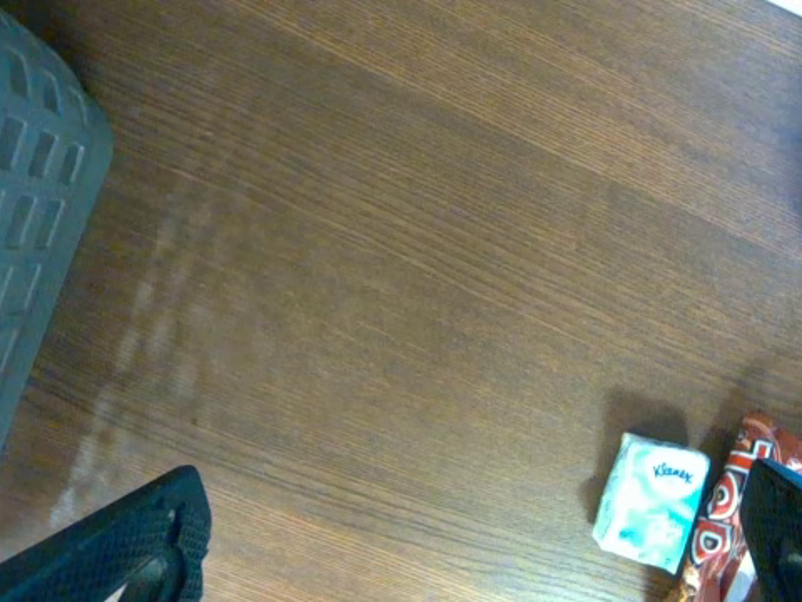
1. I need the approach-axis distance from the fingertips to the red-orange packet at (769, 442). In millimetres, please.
Approximately 199 millimetres.
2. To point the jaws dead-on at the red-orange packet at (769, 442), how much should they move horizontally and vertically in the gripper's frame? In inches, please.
Go 7.2 inches to the right and 6.2 inches down.
